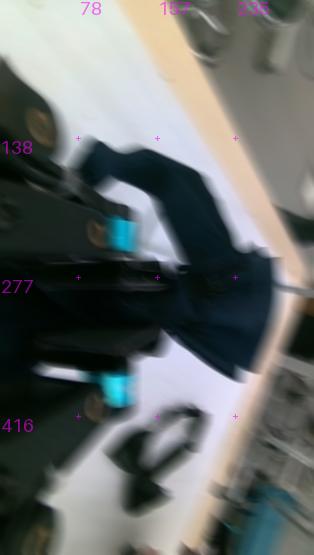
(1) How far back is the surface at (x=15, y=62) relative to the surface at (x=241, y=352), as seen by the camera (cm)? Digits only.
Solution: 9.4
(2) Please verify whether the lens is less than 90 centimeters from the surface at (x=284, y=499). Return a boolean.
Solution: False
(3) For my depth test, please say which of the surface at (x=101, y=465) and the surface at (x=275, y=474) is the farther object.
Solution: surface at (x=275, y=474)
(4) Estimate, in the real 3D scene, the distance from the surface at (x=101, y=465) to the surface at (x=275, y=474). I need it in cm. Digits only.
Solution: 236.5
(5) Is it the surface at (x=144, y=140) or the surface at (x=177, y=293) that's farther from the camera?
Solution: surface at (x=144, y=140)
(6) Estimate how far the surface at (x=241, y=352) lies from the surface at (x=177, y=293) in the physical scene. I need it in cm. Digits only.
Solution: 3.1
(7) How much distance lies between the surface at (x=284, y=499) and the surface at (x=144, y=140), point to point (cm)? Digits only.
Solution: 252.9
